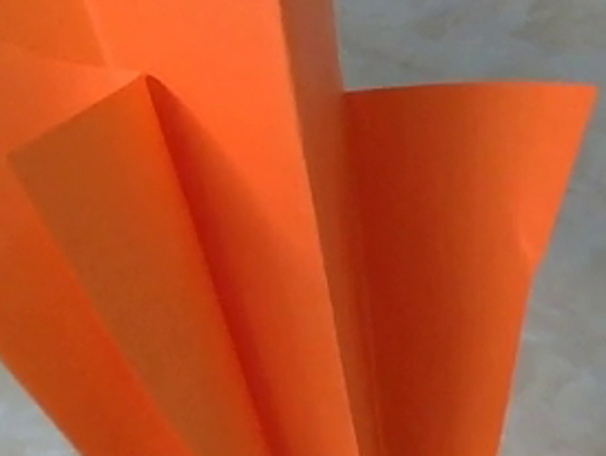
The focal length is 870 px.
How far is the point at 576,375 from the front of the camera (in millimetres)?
242

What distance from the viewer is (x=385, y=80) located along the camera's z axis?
0.363 m

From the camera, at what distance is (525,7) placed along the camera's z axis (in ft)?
1.254

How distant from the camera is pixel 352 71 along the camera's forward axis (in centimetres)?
37.1

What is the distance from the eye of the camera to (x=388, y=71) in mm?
366

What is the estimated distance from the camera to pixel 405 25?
0.389m

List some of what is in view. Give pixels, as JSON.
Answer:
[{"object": "plane", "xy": [255, 249]}]

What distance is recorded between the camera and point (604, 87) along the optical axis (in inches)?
13.07

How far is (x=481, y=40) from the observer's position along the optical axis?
37.0 centimetres
